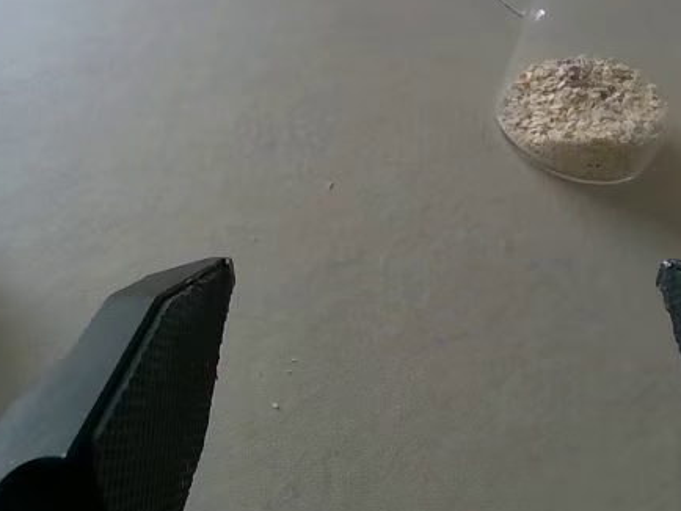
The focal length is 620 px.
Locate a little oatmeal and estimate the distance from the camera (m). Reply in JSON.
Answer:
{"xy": [579, 113], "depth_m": 0.219}

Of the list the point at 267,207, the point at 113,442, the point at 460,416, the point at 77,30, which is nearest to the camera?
the point at 113,442

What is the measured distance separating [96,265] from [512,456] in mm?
115

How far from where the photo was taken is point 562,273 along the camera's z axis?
0.182m

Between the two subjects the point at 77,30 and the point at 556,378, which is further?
the point at 77,30

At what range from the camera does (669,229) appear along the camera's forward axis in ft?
0.644

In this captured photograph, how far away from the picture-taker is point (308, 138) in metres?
0.204

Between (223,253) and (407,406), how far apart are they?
64 mm

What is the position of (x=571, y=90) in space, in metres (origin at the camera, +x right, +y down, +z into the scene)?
(0.087, -0.062, 0.225)

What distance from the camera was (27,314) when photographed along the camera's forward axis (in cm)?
15.5

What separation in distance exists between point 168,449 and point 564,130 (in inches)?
7.35

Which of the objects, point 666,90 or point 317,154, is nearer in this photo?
point 317,154

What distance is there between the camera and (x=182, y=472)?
0.079 metres

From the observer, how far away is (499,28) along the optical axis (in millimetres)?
252

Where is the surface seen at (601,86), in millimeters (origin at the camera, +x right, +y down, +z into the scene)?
(100, -65, 229)

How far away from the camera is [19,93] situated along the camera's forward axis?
0.205m

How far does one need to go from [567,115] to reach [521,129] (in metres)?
0.020

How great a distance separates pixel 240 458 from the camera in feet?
0.457
